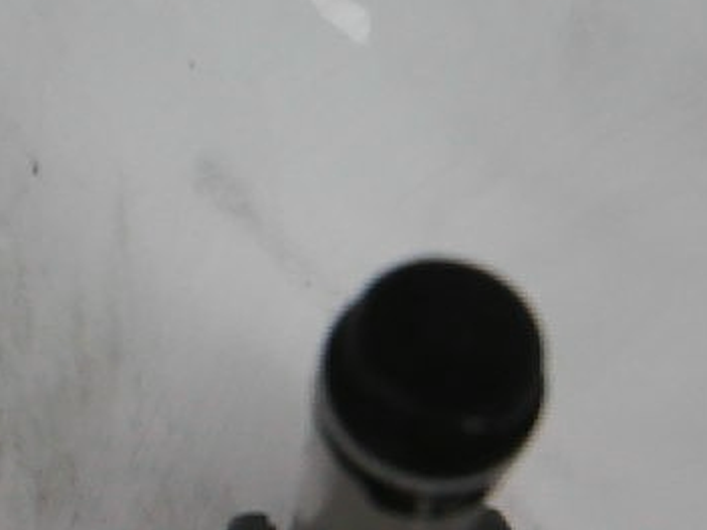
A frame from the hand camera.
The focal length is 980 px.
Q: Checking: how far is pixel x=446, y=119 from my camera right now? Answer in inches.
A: Around 6.5 in.
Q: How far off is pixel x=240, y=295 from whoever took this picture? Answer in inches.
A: Looks like 7.2 in.
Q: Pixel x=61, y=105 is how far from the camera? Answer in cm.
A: That's 20.3 cm.
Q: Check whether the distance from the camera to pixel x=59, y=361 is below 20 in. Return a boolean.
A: true
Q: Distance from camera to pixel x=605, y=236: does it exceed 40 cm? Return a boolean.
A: false
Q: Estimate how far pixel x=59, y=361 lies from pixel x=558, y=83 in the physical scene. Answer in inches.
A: Estimated: 4.5 in.
